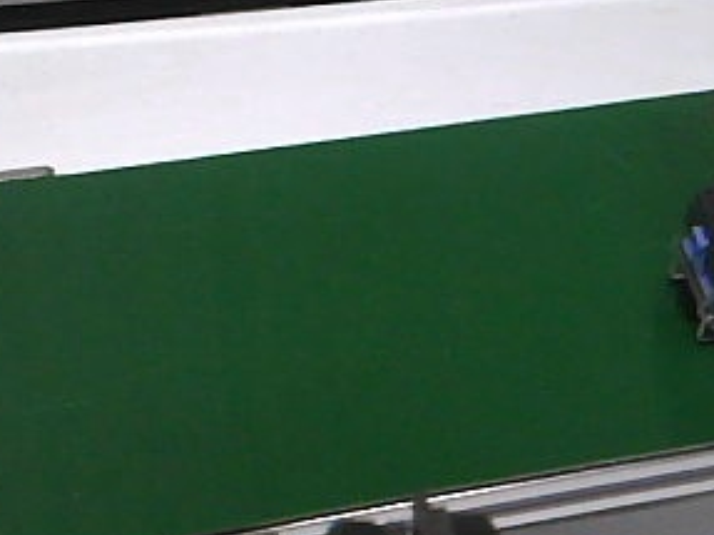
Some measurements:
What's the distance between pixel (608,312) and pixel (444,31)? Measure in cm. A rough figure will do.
~25 centimetres
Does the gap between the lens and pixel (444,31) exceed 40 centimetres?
yes
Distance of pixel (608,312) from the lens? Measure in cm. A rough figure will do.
~37 centimetres
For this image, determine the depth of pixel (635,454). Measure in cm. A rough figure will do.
~33 centimetres
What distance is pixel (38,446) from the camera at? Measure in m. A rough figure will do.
~0.33 metres
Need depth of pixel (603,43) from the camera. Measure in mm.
~576 millimetres
